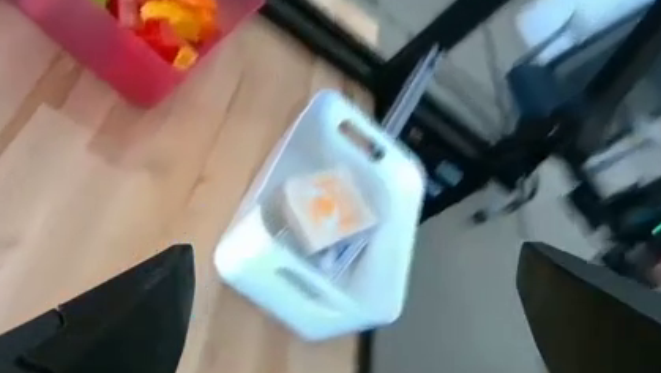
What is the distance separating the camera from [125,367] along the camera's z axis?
7.6 cm

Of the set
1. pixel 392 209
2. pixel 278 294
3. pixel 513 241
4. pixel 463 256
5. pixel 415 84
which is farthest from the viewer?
pixel 513 241

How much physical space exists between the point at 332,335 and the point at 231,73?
284 millimetres

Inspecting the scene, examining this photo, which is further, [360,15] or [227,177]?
[360,15]

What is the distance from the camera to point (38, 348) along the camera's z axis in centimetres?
6.2

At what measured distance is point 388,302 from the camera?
1.315 ft

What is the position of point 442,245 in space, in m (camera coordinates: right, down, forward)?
(0.449, 0.237, 2.081)

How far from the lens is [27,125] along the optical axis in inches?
14.09

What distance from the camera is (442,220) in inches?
85.68

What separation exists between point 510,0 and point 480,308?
1.663 metres

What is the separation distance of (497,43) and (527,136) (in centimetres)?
299.6

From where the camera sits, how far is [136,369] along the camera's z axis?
0.079m

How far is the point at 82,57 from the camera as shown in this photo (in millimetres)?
408

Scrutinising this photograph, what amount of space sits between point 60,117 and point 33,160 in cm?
4.4

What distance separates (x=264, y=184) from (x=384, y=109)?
30.8 cm

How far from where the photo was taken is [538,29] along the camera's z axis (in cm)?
339.2

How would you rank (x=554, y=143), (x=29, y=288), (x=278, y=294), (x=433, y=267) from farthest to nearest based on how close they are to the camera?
(x=433, y=267) → (x=554, y=143) → (x=278, y=294) → (x=29, y=288)

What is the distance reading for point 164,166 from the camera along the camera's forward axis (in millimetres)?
417

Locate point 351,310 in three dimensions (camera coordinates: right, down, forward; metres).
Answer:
(0.015, 0.090, 0.375)

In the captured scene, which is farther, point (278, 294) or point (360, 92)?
point (360, 92)

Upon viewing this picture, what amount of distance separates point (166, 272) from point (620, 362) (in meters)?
0.074

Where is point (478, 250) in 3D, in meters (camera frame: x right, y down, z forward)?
(0.640, 0.275, 2.239)
